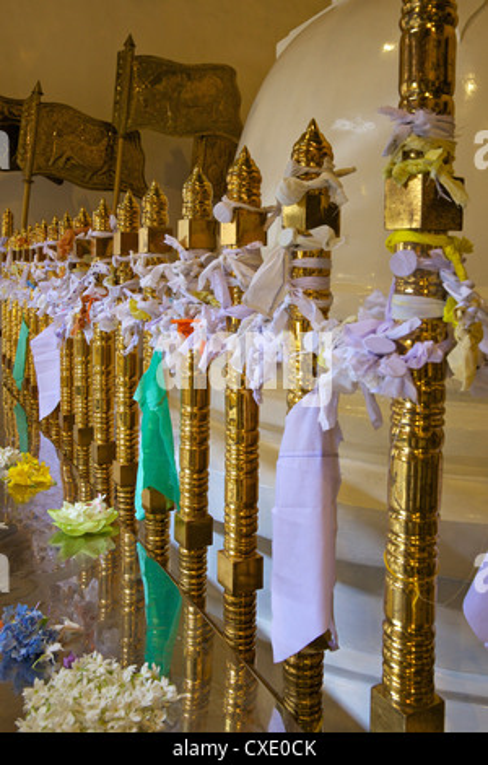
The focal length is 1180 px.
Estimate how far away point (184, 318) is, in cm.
160.8
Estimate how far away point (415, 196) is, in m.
1.135
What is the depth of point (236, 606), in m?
1.500
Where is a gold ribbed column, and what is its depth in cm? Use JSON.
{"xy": [301, 383], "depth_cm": 129.9}
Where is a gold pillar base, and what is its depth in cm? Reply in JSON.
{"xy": [404, 716], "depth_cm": 116.2}
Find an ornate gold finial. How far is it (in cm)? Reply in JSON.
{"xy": [244, 179], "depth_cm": 139.9}
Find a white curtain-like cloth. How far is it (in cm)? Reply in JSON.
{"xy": [305, 531], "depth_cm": 126.3}
